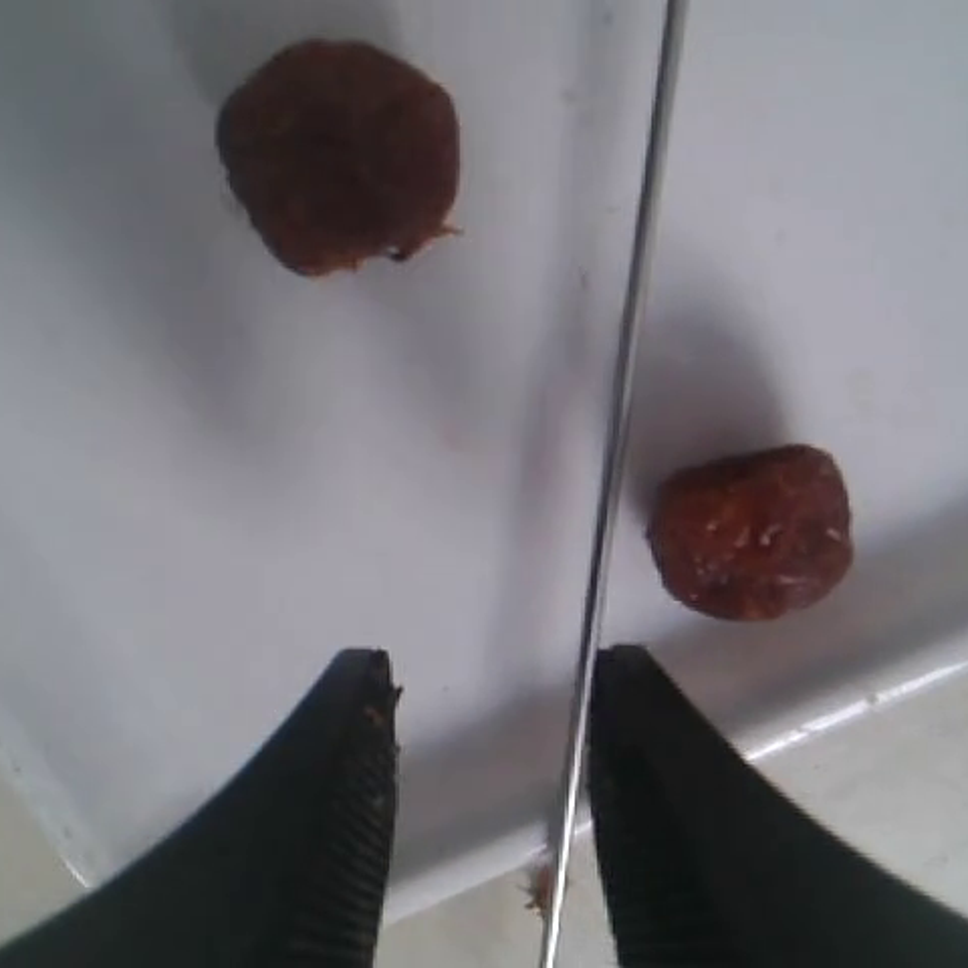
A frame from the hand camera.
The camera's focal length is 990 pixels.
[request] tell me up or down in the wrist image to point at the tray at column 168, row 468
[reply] up
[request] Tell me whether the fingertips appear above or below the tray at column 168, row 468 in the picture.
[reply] below
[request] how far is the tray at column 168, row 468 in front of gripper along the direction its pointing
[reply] 3.0 cm
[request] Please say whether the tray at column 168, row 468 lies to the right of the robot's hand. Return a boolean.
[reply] false
